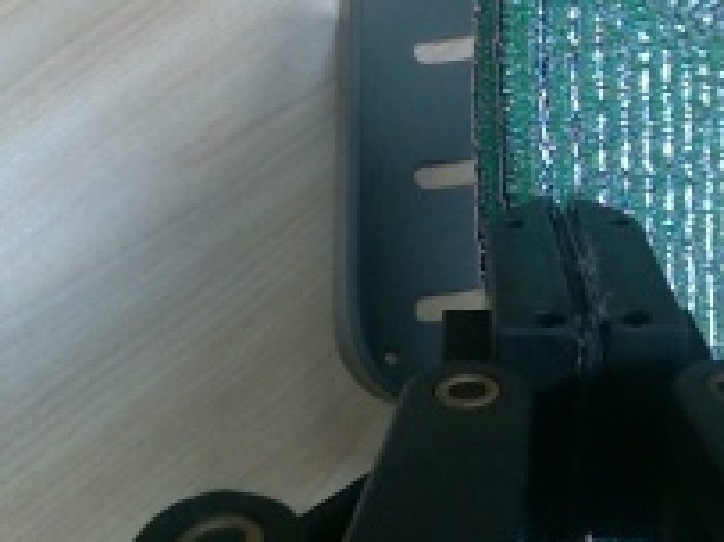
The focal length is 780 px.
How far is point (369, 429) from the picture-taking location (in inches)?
8.96

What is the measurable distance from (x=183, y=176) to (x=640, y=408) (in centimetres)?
17.8

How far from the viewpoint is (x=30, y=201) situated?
22.7 cm

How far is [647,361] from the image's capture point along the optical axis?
78 millimetres

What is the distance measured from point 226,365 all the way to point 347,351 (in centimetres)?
3.4

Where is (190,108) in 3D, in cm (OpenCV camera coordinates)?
(-4.9, -4.8, 23.6)

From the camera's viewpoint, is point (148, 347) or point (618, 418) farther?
point (148, 347)

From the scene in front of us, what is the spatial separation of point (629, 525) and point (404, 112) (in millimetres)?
177

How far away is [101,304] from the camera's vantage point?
8.87 inches

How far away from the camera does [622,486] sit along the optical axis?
0.267 feet

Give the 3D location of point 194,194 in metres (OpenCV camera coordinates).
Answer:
(-0.047, -0.022, 0.232)

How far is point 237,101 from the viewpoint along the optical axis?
237 mm

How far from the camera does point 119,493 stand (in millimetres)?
219

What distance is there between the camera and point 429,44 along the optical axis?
0.804 ft

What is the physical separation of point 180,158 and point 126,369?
0.061m

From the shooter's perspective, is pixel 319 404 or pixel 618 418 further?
pixel 319 404

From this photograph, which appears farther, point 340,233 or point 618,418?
point 340,233

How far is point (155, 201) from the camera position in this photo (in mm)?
231

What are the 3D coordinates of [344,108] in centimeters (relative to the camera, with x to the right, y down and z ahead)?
(-0.5, -4.9, 23.8)

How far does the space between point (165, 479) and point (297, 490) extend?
3.5cm

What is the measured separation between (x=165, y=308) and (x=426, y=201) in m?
0.081
